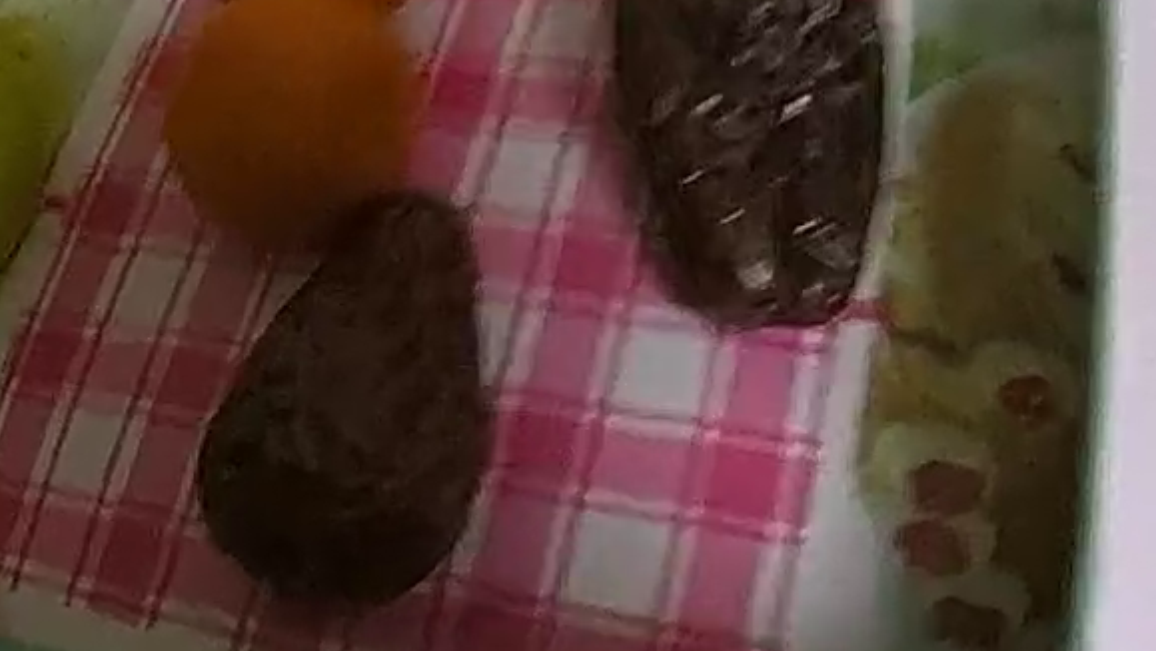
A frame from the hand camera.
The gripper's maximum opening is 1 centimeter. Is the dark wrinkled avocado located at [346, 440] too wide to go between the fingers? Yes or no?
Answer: yes
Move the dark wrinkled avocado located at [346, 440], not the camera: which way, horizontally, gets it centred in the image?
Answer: right
